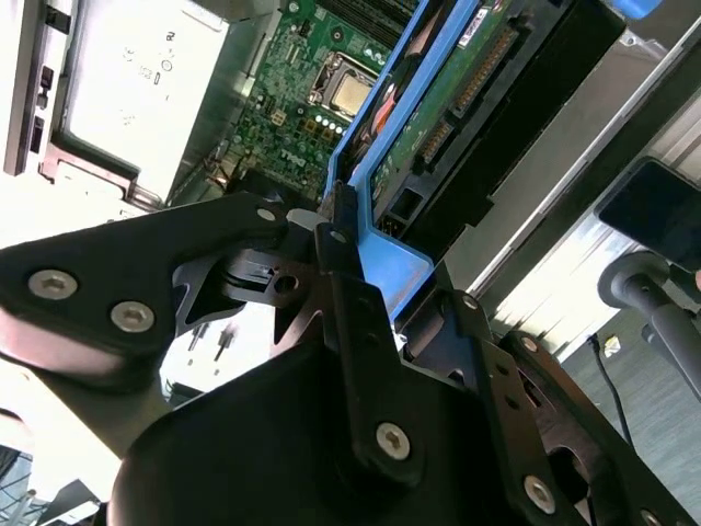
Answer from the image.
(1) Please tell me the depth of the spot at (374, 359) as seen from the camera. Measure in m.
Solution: 0.08 m.
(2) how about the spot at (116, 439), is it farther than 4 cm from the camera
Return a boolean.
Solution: True
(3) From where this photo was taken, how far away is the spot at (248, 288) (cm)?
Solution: 11 cm.
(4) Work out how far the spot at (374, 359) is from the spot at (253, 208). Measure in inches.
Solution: 2 in.
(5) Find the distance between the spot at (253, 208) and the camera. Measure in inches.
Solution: 4 in.
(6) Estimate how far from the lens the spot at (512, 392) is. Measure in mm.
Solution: 89 mm.
